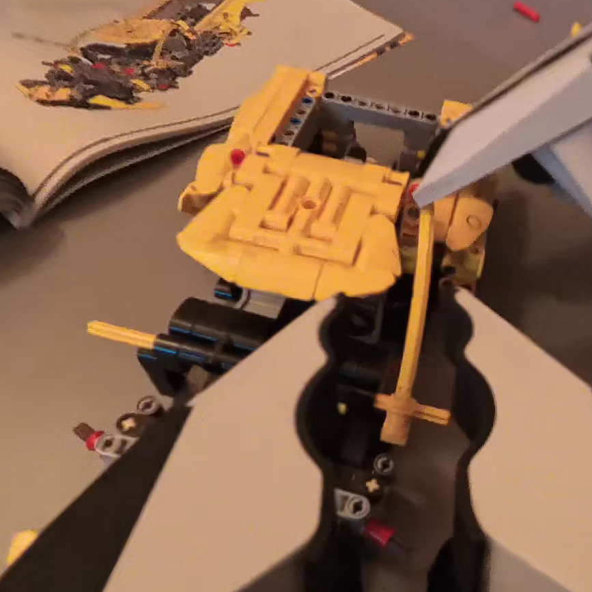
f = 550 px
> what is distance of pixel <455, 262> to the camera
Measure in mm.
Approx. 202 millimetres.
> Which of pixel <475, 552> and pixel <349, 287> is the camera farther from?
Pixel <349, 287>.
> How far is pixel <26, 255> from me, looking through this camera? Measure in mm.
Approx. 275 millimetres.
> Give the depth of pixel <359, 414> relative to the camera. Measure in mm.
Approx. 167 millimetres.
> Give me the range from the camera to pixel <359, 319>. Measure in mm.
Approx. 175 millimetres.
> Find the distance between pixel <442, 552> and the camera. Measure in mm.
Approx. 170 millimetres.
